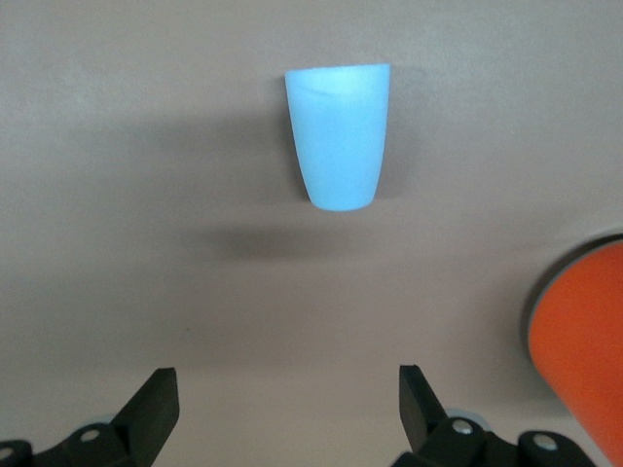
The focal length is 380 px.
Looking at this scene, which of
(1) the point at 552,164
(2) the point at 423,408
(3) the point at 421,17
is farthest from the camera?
(1) the point at 552,164

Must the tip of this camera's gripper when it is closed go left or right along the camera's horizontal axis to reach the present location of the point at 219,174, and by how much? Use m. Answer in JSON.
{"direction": "left", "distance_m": 0.075}

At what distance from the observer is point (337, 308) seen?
0.382m

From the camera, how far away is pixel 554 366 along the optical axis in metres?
0.312

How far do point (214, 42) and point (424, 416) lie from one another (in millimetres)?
310

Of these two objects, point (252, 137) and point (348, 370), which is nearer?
point (252, 137)

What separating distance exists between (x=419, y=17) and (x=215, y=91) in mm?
174

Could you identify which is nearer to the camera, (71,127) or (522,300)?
(71,127)

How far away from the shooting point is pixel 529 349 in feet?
1.249

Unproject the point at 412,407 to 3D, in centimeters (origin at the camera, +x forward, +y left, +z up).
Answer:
(12.8, -3.4, -5.9)

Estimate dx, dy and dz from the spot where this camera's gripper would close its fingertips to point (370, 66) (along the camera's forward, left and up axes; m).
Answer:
(0.084, -0.048, 0.171)

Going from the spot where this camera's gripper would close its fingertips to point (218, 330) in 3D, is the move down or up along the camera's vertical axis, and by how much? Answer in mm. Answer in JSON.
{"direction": "down", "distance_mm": 42}

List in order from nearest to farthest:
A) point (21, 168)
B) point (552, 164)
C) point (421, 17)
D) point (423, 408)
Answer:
point (423, 408), point (421, 17), point (552, 164), point (21, 168)

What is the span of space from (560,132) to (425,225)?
0.132 m

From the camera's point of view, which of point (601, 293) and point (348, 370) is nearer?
point (601, 293)

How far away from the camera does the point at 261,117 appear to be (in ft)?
1.063

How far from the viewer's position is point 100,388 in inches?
17.29

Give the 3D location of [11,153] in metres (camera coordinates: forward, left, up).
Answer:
(0.350, 0.284, 0.077)

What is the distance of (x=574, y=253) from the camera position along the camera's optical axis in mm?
344

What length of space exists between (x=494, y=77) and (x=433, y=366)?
0.928 ft

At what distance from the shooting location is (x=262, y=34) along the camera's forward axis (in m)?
0.302

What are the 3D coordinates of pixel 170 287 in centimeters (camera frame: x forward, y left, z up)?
(38.7, 14.7, -5.4)

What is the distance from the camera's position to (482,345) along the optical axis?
383 mm

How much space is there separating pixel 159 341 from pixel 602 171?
459 millimetres

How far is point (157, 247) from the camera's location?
37.3 centimetres

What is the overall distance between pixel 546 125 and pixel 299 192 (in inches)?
8.45

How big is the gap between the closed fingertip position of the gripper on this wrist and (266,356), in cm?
25.7
